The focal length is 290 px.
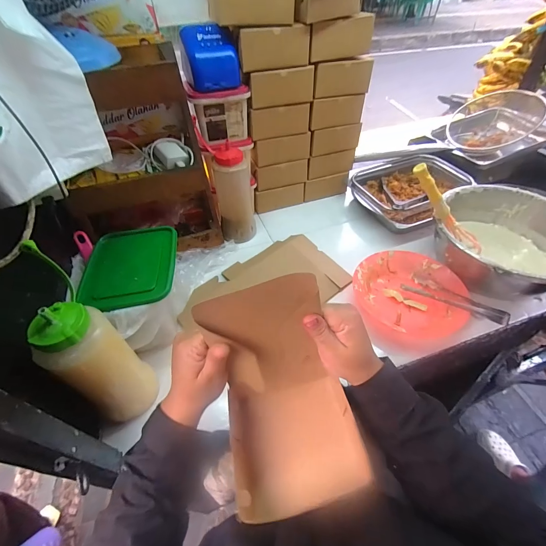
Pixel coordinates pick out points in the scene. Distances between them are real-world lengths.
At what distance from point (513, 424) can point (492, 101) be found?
1.417m

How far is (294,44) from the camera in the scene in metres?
0.567

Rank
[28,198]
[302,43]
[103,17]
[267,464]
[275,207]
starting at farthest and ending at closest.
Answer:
[275,207] > [302,43] > [103,17] > [28,198] > [267,464]

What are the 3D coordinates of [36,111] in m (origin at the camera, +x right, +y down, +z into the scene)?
(-0.294, -0.200, 0.354)

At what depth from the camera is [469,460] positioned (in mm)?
286

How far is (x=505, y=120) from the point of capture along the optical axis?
3.212 ft

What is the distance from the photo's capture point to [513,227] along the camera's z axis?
0.690 meters

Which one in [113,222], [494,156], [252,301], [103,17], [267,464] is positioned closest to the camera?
[252,301]

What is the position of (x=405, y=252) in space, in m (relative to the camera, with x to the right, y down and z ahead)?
(0.304, -0.047, 0.654)

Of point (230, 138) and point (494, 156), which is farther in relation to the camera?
point (494, 156)

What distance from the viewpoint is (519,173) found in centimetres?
110.4

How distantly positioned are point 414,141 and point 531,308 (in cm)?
65.4

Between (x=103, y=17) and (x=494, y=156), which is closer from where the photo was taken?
(x=103, y=17)

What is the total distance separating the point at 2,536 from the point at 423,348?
1.321 metres

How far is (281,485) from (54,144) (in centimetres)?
50.9

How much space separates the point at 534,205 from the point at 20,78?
3.077 feet

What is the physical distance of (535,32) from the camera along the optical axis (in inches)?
39.96

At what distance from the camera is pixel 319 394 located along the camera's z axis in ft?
1.130

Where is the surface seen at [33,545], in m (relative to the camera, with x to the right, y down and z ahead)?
(-0.748, 0.850, 0.892)

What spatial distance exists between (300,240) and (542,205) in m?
0.536

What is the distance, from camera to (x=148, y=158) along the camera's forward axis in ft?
1.875

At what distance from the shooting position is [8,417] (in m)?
0.246
